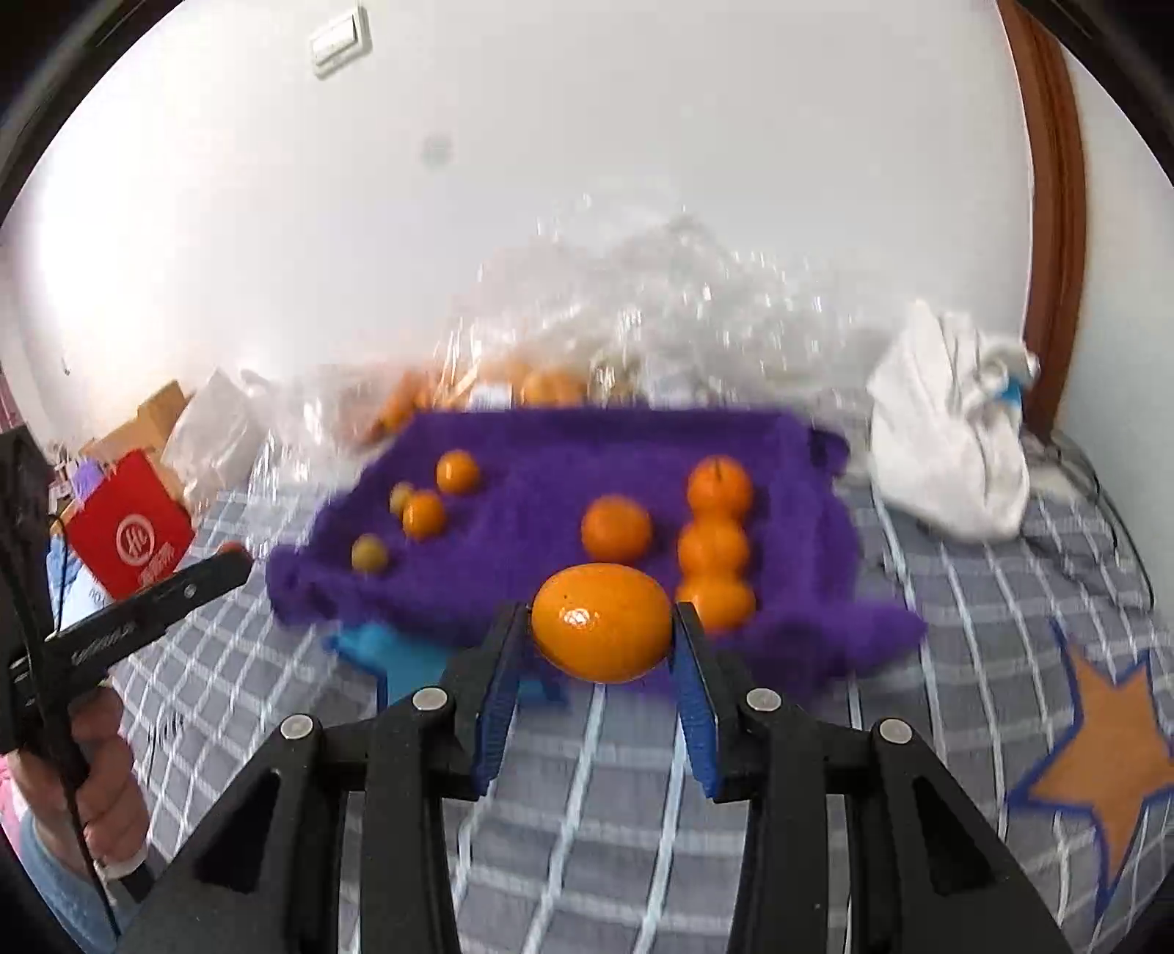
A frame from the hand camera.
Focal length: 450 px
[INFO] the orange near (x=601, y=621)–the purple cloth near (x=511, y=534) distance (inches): 8.5
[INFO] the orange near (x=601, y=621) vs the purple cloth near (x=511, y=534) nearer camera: orange
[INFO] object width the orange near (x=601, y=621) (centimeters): 3.5
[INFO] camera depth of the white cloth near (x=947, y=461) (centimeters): 21.4
